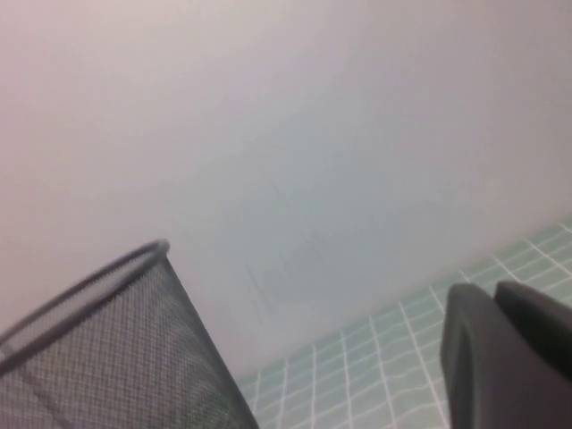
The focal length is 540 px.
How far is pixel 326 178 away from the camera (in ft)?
2.39

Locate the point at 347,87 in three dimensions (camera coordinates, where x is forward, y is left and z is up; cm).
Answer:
(69.0, -8.0, 17.7)

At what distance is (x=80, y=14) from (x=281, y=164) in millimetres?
309

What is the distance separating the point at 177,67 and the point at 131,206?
0.20 metres

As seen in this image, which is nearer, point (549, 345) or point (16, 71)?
point (549, 345)

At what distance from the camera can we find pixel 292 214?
746 millimetres

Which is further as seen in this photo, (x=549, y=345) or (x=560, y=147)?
(x=560, y=147)

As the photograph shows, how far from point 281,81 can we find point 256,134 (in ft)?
0.24

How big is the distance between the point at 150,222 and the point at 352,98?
0.32 metres

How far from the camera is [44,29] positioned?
0.68 meters

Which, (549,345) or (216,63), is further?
(216,63)

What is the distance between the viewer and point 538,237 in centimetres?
75.5

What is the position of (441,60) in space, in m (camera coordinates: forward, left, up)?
(0.677, -0.196, 0.206)

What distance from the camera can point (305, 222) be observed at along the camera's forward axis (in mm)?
749

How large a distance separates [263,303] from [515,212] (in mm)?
370

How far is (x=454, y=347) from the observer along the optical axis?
0.357 feet

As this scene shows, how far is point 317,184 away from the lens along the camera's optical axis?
73.2 centimetres

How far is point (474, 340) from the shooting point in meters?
0.10

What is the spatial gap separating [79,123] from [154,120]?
0.10 metres

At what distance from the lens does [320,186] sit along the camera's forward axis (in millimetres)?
733

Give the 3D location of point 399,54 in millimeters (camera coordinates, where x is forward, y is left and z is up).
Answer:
(676, -143, 212)
